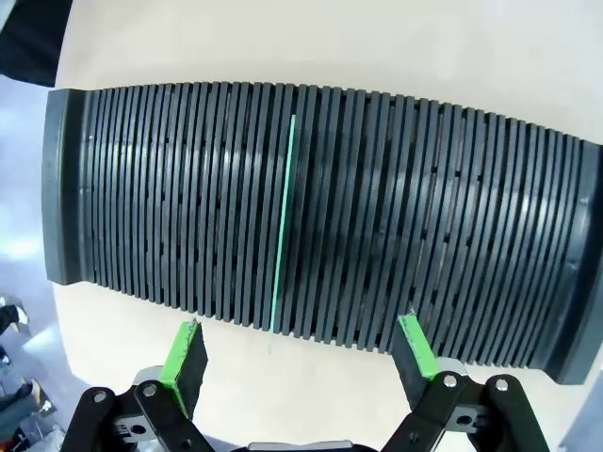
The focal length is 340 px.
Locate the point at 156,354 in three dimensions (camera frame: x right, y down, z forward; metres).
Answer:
(-0.143, 0.122, 0.305)

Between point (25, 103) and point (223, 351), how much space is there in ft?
6.277

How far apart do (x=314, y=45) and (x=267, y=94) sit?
5.5 cm

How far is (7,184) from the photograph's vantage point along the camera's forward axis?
1435 millimetres

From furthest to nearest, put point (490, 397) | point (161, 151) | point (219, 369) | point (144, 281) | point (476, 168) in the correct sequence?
point (219, 369), point (144, 281), point (161, 151), point (476, 168), point (490, 397)

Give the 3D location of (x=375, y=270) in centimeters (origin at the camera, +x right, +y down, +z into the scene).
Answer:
(5.1, 2.7, 22.6)

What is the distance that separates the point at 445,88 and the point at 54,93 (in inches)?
12.61

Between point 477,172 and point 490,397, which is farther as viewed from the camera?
point 477,172

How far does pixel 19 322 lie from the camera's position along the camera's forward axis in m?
1.608

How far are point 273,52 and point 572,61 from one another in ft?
0.790

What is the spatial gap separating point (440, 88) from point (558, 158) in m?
0.098

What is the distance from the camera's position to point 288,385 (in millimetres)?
276

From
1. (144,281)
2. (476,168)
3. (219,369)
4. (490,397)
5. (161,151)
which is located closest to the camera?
(490,397)

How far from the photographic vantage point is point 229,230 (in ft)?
0.792

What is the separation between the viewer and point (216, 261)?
0.255 m

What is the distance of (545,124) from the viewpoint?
20.0 centimetres

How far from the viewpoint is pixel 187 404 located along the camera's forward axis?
10.1 cm

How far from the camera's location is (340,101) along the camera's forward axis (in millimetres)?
211

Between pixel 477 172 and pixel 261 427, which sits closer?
pixel 477 172

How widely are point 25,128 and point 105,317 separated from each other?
5.694 feet

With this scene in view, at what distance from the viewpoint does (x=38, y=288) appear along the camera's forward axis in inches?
58.92

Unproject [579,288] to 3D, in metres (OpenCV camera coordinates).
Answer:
(0.202, 0.041, 0.186)

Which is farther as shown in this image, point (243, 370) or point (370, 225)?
point (243, 370)
